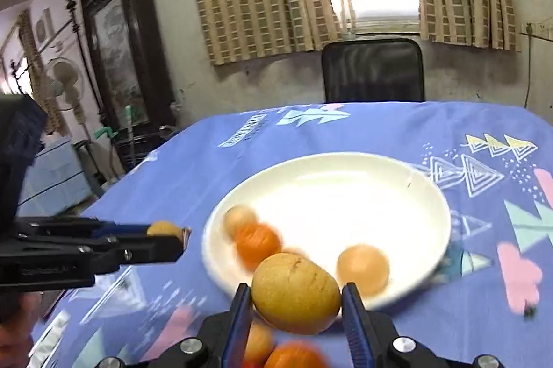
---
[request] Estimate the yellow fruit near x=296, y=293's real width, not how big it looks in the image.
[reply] 4 cm.
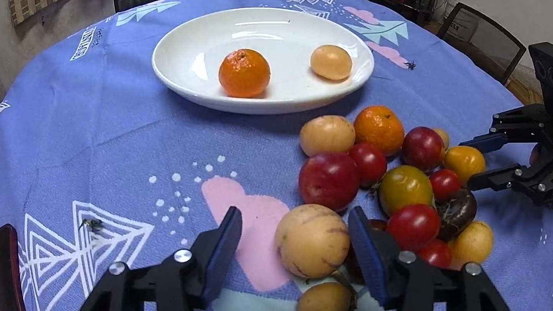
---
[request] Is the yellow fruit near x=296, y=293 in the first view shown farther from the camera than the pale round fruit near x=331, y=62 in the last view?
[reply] No.
